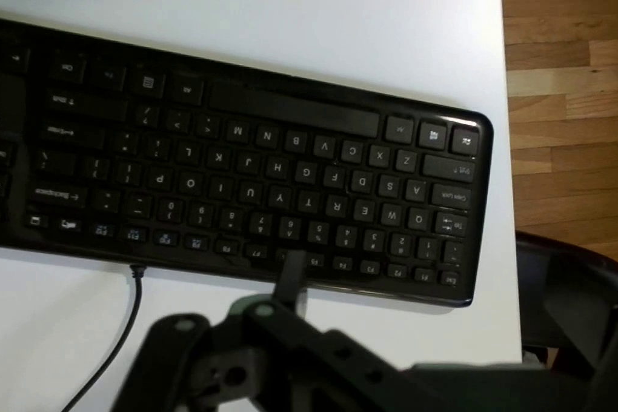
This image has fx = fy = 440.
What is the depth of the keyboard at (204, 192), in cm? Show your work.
Real size ≈ 13.7 cm
Edge pixels: (194, 270), (223, 63)
Apparent size = √((223 − 194)² + (270 − 63)²) = 209 px
Distance = focal length × real size / apparent size = 440 × 13.7 / 209 = 28.8 cm
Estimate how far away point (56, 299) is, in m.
0.294
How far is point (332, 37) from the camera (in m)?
0.312
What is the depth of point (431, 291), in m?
0.305
